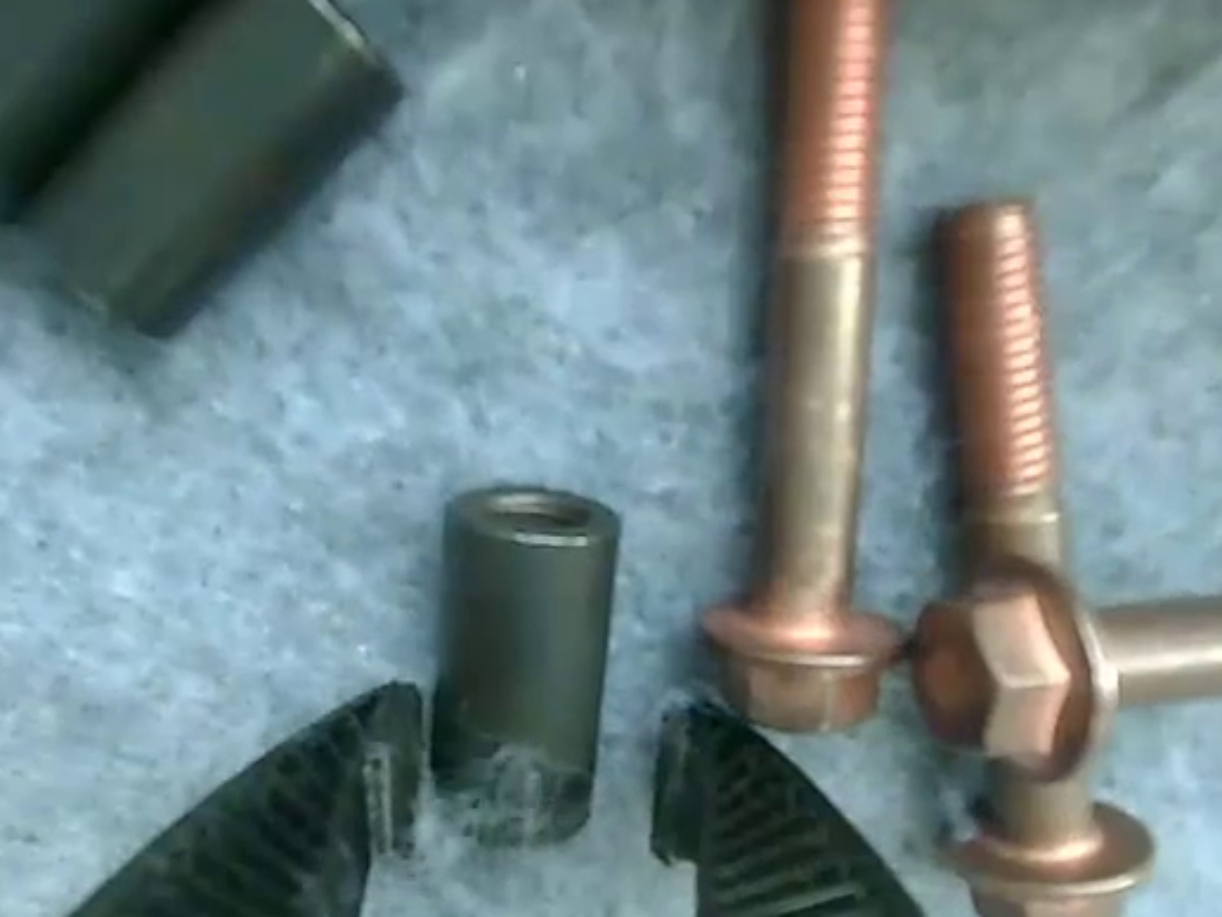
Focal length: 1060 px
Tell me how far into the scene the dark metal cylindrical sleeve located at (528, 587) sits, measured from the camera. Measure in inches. 4.3 inches.
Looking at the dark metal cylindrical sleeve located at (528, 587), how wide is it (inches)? 0.7 inches.
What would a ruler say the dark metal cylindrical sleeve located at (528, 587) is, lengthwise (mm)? 39 millimeters.
